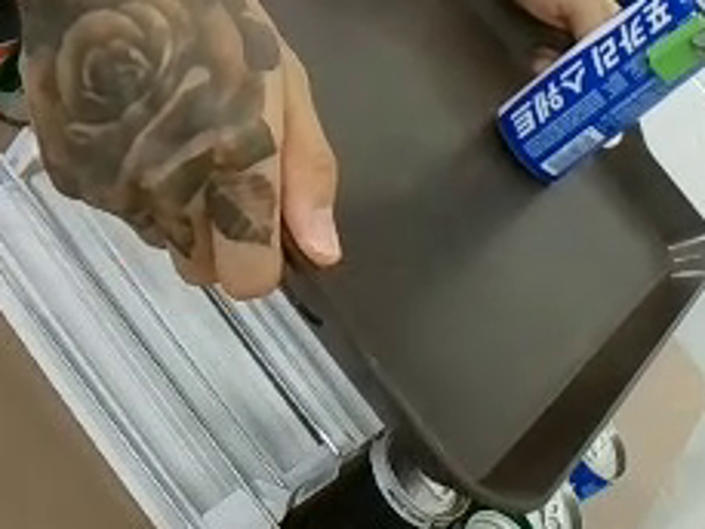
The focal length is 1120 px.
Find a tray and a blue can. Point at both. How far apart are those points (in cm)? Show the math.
Tray: pixel (500, 306), depth ≈ 53.6 cm
Blue can: pixel (651, 47), depth ≈ 54.9 cm
Difference in the image plane ≈ 15.6 cm
Depth difference = 54.9 - 53.6 = 1.3 cm
Total distance = sqrt(difference in the image plane^2 + depth difference^2) = sqrt(15.6^2 + 1.3^2) = 15.7 cm
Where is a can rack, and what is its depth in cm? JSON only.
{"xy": [210, 401], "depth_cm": 64.9}
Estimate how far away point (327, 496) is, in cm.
52.5
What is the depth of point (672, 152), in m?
2.034
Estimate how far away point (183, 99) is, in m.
0.353
